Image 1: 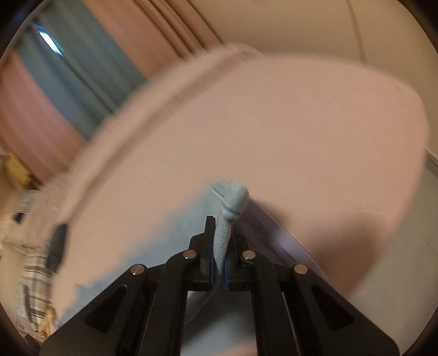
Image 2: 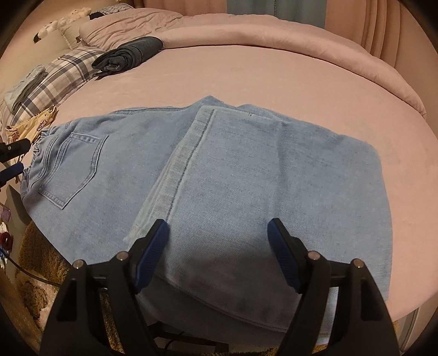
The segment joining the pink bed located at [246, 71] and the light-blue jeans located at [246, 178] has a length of 265 mm.
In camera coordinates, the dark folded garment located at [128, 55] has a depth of 365 mm.
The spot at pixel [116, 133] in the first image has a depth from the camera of 587 mm.
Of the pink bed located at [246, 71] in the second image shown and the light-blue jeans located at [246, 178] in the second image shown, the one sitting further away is the pink bed.
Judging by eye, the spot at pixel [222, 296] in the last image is 83 mm from the camera.
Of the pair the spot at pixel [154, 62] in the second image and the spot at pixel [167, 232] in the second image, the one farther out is the spot at pixel [154, 62] in the second image.
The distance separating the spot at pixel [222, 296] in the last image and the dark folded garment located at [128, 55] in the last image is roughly 618 mm.
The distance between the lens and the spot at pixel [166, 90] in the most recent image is 249 mm.
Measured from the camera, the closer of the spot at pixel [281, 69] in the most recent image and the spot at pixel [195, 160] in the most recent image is the spot at pixel [195, 160] in the most recent image.
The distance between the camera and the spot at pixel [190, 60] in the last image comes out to 354 mm.
